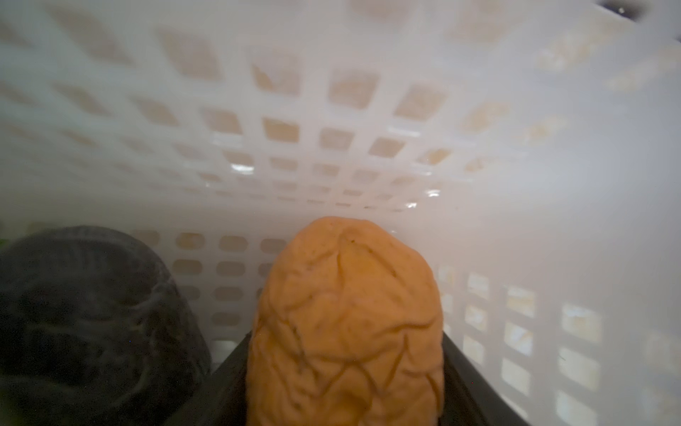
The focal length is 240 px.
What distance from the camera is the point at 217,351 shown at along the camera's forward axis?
97 mm

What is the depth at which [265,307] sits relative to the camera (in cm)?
6.7

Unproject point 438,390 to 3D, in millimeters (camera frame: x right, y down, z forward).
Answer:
(25, 47, 64)

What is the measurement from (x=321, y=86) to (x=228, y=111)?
2.1cm

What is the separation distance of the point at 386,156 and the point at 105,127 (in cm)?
6.7

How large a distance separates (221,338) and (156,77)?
0.093 metres

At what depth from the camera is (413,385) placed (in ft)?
0.196

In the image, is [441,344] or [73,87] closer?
[73,87]

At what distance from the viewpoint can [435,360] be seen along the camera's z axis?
0.217 feet

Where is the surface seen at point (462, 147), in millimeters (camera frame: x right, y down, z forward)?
(29, -13, 59)

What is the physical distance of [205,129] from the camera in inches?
2.16

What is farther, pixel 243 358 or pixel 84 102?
pixel 243 358

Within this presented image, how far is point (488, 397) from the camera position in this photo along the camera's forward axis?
0.060 metres

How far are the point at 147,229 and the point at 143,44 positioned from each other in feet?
0.220

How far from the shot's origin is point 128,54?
44 millimetres

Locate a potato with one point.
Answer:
(346, 324)

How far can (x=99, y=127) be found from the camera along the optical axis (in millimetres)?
55
